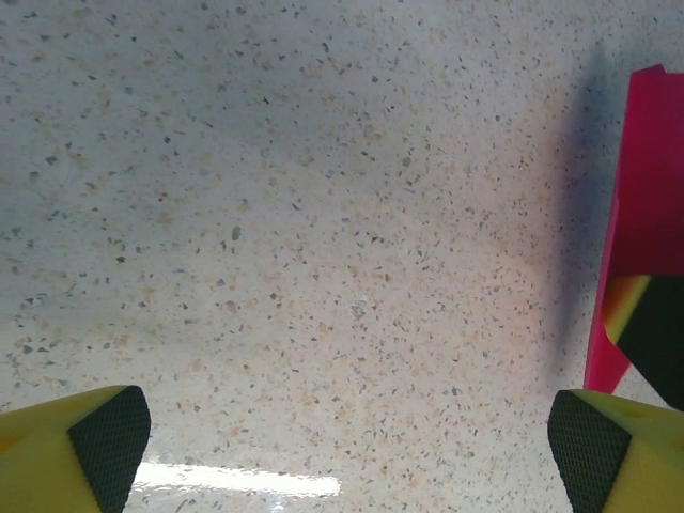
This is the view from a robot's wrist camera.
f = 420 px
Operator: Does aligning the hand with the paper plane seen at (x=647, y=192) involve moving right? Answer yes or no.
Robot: Yes.
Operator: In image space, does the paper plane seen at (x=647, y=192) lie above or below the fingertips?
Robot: Above.
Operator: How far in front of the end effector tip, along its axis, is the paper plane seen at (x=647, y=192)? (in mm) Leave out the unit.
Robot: 136
